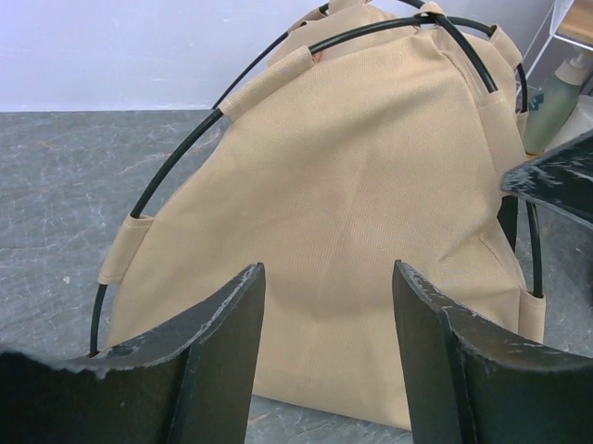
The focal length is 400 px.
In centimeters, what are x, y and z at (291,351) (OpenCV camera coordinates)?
(-0.4, 11.9, 37.0)

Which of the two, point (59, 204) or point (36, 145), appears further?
point (36, 145)

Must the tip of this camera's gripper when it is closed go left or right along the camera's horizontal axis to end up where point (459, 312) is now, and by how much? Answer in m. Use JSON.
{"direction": "right", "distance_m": 0.027}

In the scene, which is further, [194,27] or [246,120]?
[194,27]

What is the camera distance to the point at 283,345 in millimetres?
369

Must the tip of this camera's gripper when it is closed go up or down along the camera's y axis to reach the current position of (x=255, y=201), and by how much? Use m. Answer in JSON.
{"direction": "up", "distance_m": 0.035}

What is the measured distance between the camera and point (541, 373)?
44 millimetres

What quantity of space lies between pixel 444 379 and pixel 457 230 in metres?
0.214

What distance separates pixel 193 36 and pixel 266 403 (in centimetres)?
54.1

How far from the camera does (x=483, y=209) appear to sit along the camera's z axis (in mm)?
272

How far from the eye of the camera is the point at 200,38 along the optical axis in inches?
25.20

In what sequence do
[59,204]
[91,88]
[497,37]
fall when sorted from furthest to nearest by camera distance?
1. [91,88]
2. [59,204]
3. [497,37]

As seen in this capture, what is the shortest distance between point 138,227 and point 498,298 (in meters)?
0.271

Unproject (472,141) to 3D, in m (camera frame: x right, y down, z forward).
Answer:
(0.123, -0.056, 0.270)

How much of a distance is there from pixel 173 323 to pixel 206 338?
0.56 inches

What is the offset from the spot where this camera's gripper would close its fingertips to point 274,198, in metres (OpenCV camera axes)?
(-0.028, -0.037, 0.160)

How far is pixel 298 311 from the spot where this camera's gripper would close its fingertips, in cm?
21.5

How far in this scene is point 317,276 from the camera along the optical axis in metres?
0.333

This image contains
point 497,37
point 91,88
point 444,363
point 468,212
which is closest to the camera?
point 444,363

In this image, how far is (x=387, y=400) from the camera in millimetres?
341

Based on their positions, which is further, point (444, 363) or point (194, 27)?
point (194, 27)

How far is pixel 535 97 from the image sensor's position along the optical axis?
26.40 inches

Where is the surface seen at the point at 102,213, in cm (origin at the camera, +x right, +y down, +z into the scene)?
(-25.5, -1.2, 55.3)

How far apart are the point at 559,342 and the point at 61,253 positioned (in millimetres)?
634

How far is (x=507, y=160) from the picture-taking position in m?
0.264

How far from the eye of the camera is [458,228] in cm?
27.6
